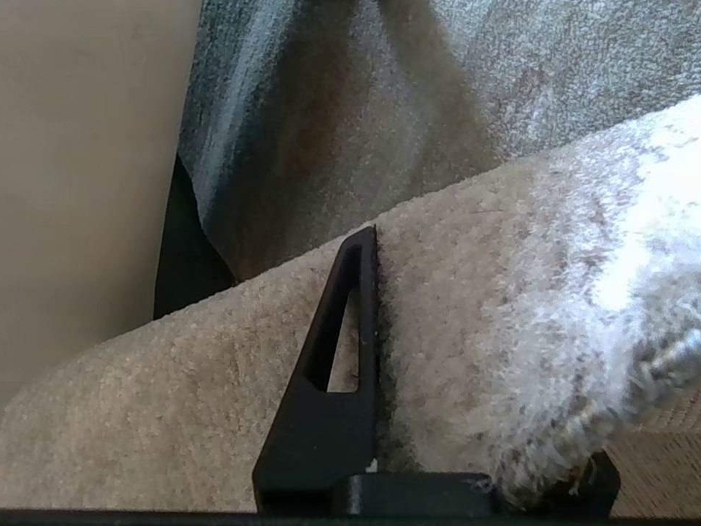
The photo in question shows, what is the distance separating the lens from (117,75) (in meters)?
0.20

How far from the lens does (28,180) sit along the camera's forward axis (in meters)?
0.20

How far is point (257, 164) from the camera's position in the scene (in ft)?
1.40

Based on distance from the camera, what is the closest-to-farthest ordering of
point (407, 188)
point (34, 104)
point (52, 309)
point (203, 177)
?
1. point (34, 104)
2. point (52, 309)
3. point (407, 188)
4. point (203, 177)

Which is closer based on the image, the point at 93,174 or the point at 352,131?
the point at 93,174

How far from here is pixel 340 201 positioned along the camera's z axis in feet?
1.16

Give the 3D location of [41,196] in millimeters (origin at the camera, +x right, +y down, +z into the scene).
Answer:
(-130, -28, 203)

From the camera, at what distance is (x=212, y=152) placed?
483mm

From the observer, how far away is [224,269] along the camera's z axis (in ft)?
1.56

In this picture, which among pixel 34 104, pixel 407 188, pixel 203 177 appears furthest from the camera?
pixel 203 177

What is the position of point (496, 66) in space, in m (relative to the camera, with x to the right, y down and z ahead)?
(0.083, -0.111, 0.260)

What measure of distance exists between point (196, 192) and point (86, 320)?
0.944ft

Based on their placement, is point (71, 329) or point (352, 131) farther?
point (352, 131)

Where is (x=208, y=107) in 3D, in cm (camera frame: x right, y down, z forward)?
(-14.6, -16.2, 49.3)

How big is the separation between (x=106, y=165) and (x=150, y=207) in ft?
0.11

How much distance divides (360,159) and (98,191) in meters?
0.18

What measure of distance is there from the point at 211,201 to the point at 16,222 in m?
0.29

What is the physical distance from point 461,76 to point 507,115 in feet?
0.14

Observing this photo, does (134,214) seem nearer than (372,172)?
Yes

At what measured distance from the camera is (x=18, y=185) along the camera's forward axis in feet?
0.64

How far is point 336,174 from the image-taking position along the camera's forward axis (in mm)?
357

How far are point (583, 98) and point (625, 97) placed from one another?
0.02m

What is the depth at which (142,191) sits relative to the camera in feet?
0.77
